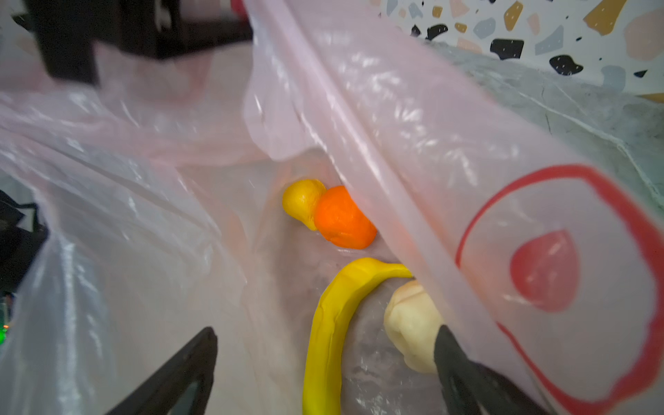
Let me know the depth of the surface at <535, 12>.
397 millimeters
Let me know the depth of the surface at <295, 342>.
234 millimeters
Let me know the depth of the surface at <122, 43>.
84 millimeters
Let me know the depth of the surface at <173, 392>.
67 millimeters
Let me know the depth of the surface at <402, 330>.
161 millimeters
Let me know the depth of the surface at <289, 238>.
292 millimeters
